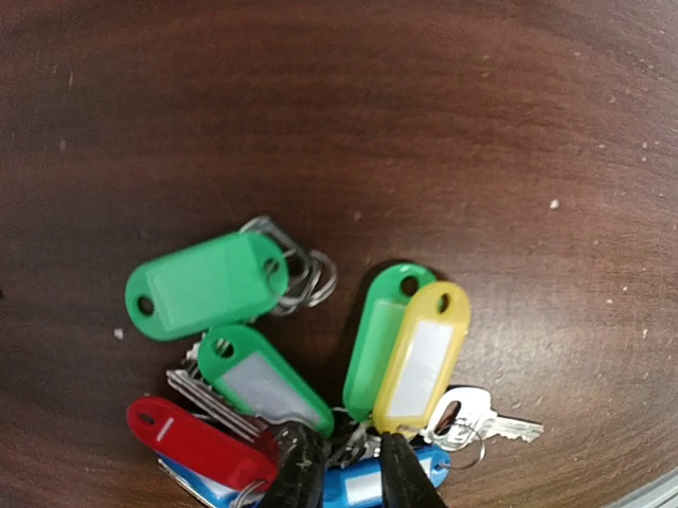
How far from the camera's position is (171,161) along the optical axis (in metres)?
0.085

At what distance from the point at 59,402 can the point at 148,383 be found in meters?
0.043

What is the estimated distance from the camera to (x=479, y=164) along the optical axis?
96 millimetres

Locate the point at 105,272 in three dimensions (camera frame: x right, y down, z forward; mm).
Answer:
(-71, 2, 87)

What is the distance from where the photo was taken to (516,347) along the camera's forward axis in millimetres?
108

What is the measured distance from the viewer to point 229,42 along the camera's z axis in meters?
0.081

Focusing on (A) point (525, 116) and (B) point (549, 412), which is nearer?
(A) point (525, 116)

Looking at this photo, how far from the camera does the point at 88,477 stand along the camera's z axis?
97mm

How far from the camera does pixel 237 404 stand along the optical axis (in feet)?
0.307

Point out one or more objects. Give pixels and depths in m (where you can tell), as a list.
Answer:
- blue tag (360, 489)
- keys (270, 385): 0.094 m
- dark table (424, 127): 0.092 m

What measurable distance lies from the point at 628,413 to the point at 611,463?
0.033m

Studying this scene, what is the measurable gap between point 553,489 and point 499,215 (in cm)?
13.6

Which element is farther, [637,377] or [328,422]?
[637,377]

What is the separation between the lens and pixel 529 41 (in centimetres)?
9.0

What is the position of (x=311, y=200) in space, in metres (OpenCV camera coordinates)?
(-0.010, -0.017, 0.092)

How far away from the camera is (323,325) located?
0.098 m

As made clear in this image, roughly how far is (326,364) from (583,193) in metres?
0.101
